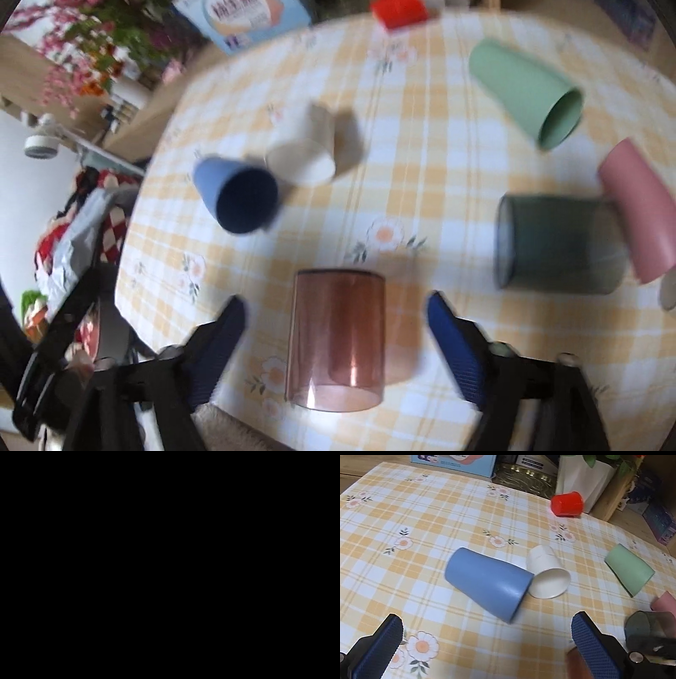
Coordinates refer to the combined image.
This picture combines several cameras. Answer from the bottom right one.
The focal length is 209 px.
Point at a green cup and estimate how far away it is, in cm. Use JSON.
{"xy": [628, 569], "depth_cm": 34.1}
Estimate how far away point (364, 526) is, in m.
0.331
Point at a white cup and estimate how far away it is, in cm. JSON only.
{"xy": [548, 577], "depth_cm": 29.2}
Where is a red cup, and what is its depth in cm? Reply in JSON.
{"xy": [567, 504], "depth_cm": 45.8}
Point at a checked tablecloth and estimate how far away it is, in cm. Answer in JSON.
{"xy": [359, 567], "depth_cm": 27.4}
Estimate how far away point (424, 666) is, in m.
0.207
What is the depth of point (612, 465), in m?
0.399
